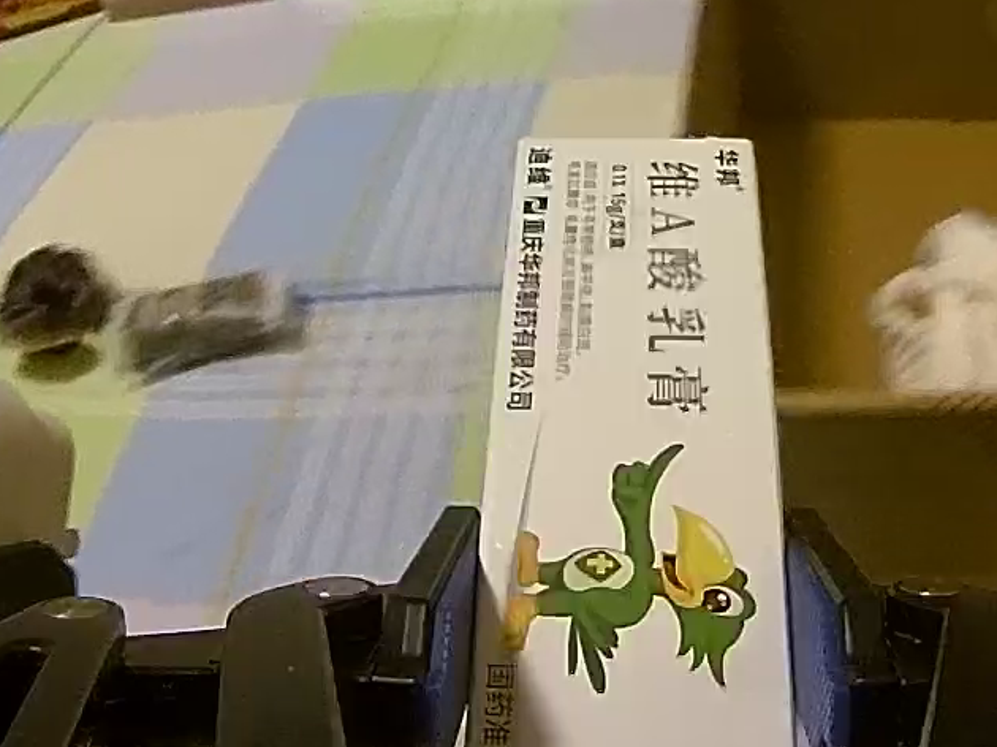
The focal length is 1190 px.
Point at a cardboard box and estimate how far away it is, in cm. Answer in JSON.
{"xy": [627, 731], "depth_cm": 11.7}
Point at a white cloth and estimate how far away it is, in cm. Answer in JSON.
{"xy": [996, 303], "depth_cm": 31.2}
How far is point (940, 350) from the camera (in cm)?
30.5
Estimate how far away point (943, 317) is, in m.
0.31
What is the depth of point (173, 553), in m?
0.41
